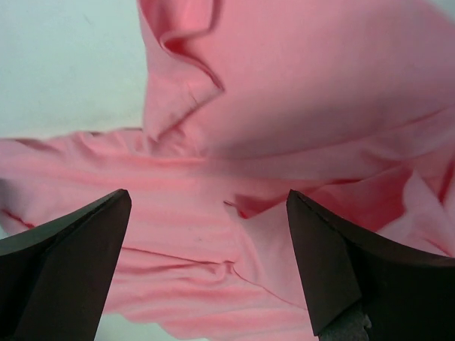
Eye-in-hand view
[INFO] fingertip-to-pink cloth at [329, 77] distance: 93 mm.
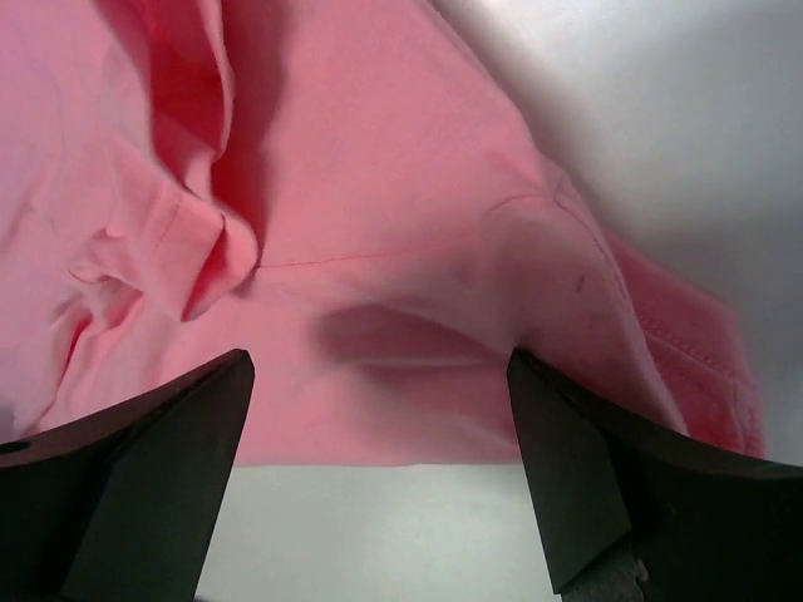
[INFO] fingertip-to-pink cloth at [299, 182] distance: 62 mm.
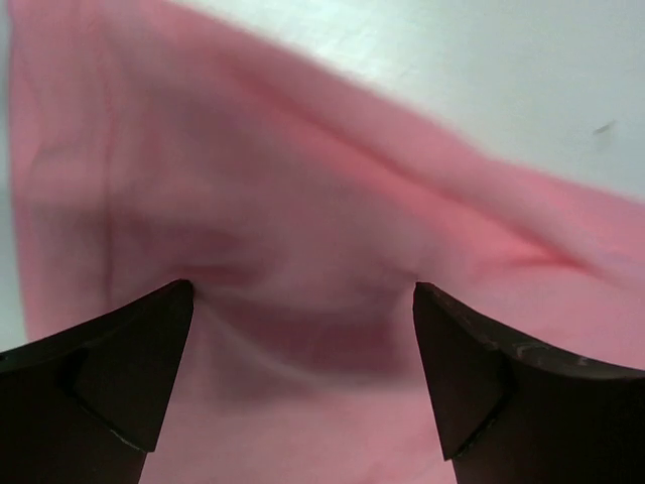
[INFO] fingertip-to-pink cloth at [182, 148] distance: 65 mm.
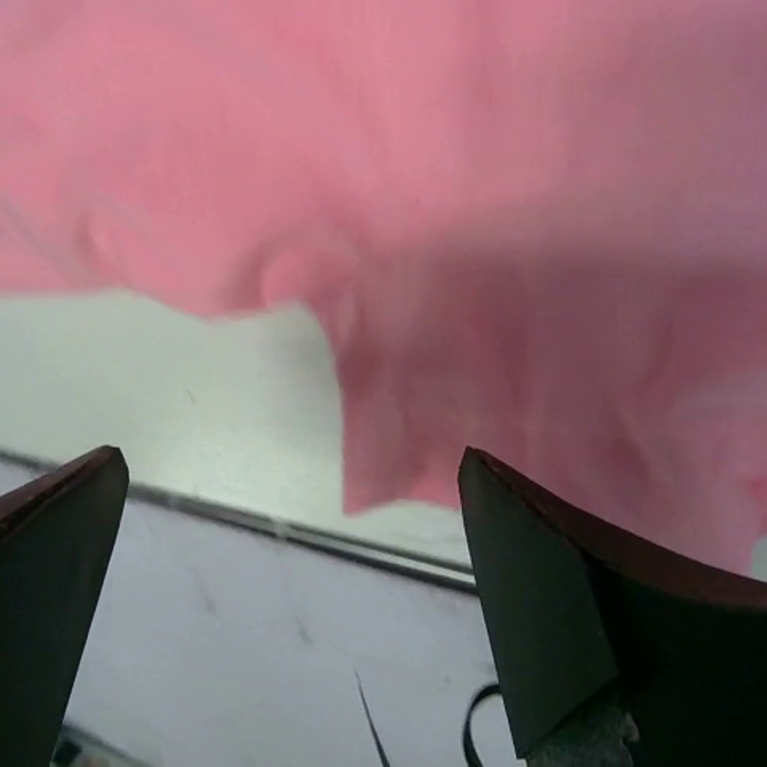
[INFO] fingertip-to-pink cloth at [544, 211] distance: 93 mm.
